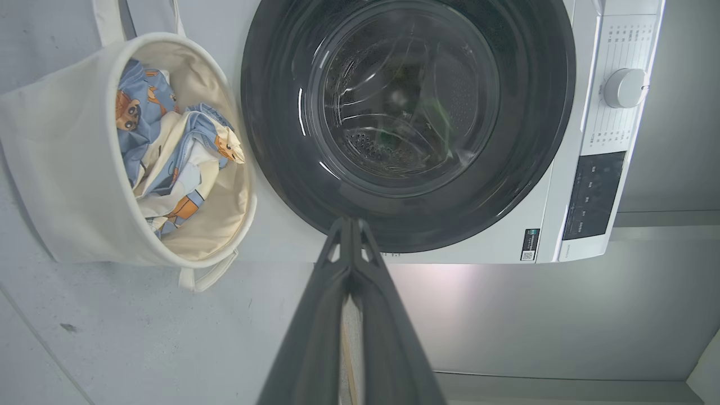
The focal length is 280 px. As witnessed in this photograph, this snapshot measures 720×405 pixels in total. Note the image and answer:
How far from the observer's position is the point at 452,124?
0.44 metres

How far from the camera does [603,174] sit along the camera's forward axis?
46.7cm

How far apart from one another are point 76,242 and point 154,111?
0.19 m

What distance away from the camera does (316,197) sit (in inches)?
19.14

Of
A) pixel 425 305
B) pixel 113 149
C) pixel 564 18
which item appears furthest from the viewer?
pixel 425 305

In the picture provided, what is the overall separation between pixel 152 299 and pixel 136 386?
0.504 feet

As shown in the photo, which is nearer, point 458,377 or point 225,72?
point 225,72

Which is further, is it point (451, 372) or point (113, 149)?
point (451, 372)

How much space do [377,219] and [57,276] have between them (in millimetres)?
485

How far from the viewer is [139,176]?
0.30 m

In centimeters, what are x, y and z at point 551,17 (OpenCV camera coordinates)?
(25.0, -23.3, 34.5)

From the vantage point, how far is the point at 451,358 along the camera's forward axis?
2.00 m

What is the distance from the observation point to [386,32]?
42.9 cm

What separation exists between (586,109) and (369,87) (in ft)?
1.16

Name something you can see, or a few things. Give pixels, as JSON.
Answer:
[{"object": "glass", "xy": [405, 68]}]

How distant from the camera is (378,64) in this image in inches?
17.95

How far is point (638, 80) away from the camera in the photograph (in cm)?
41.0

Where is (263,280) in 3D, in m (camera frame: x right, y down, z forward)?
(-0.331, 0.294, 0.937)
